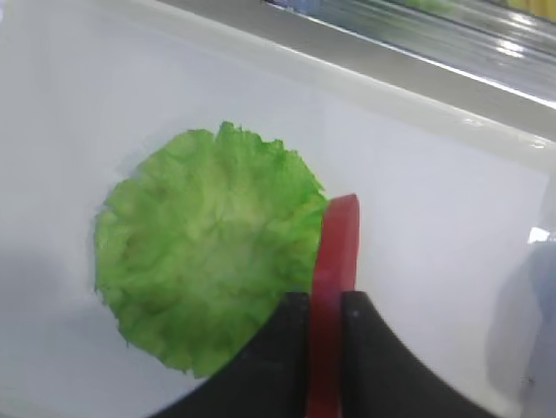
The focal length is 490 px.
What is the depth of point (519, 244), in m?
0.268
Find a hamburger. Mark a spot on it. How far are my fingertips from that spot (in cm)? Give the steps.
Where the fingertips would meet: at (325, 329), depth ~ 12.2 cm
Hamburger: at (208, 258), depth ~ 23.9 cm
Ahead = object depth - fingertip depth = 23.9 - 12.2 = 11.7 cm
Right of the fingertips ~ -5.7 cm
Down from the fingertips ~ -1.1 cm
Straight-line distance = sqrt(ahead**2 + right**2 + down**2) = sqrt(11.7**2 + (-5.7)**2 + (-1.1)**2) = 13.1 cm
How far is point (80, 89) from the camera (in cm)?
26.2
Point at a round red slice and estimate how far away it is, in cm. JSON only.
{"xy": [336, 244], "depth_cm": 12.5}
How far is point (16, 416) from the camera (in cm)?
25.1
